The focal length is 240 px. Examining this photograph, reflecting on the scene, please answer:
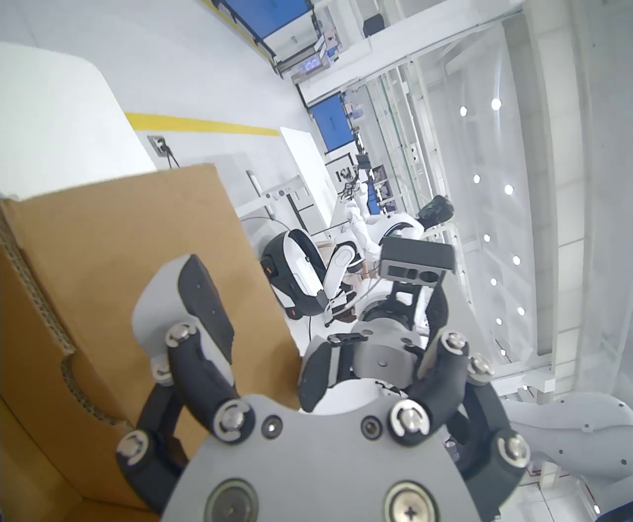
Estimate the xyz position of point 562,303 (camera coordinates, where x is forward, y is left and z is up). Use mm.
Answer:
(4323, -4689, -832)

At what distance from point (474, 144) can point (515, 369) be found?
5.46 meters

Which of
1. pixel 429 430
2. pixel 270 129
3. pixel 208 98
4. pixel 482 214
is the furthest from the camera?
pixel 482 214

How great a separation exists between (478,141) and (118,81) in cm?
631.6

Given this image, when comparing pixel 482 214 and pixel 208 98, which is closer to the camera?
pixel 208 98

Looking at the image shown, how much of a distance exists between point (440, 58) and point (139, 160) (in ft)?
22.32

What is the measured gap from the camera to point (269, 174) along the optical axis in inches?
100.72

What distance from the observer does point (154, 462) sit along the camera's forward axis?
0.06 meters

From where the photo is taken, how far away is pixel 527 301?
17.358ft

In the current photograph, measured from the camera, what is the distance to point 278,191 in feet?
4.42

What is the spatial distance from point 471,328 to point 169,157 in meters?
1.62

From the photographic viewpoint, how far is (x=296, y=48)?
13.816 feet

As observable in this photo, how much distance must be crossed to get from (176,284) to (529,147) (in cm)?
609.6

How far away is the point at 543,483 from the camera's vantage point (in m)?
4.20

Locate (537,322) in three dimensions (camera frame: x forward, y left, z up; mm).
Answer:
(5218, -4969, -1422)

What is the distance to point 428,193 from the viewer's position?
233.15 inches

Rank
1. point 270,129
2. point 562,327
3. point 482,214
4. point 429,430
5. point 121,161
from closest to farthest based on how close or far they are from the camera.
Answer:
point 429,430
point 121,161
point 270,129
point 562,327
point 482,214

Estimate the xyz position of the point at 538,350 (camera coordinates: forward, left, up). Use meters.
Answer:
(5.417, -5.226, -2.188)

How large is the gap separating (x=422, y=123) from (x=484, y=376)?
261.37 inches

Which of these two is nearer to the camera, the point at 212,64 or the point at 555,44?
the point at 212,64

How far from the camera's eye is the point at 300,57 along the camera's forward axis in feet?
14.04

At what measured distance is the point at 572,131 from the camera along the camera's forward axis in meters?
3.42

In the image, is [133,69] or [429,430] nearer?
[429,430]
